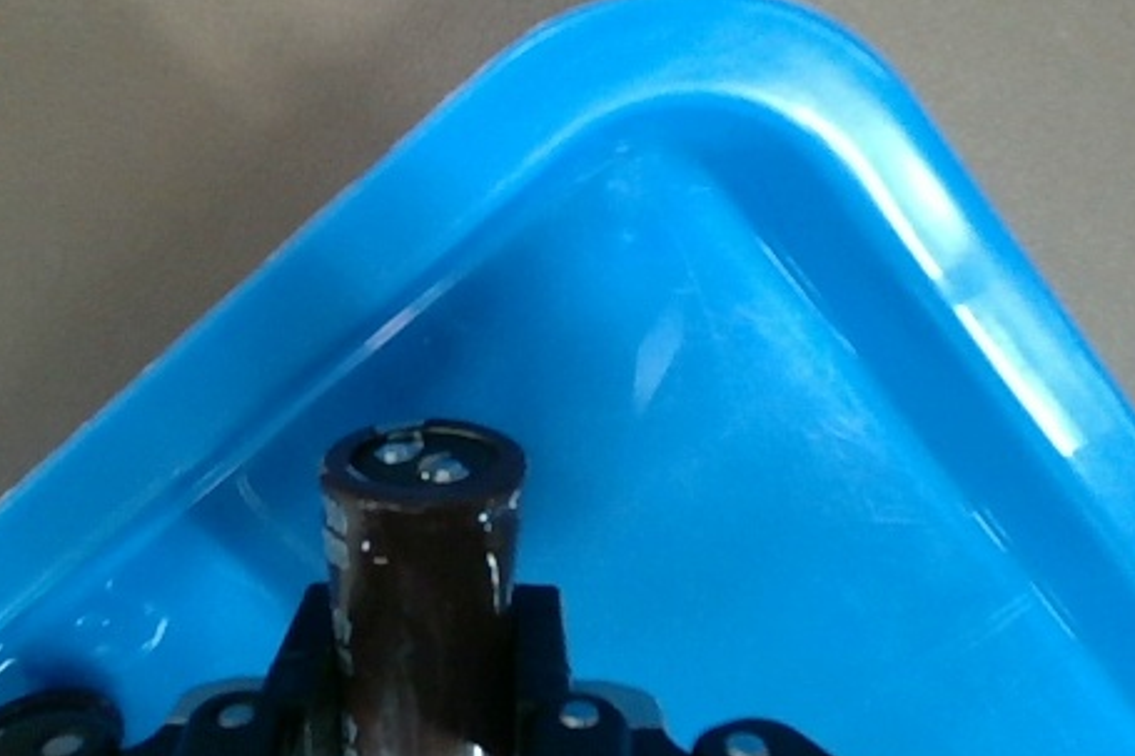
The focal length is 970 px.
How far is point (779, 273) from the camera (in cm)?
15.1
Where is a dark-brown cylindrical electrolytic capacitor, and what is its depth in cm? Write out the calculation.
Pixel: (420, 497)
Edges: (338, 647), (507, 647)
Span in pixels = 507 − 338 = 169 px
True span ≈ 2.4 cm
Depth = focal length × true span / span in pixels = 970 × 2.4 / 169 = 13.8 cm
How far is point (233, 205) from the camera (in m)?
0.153
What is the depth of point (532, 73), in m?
0.111
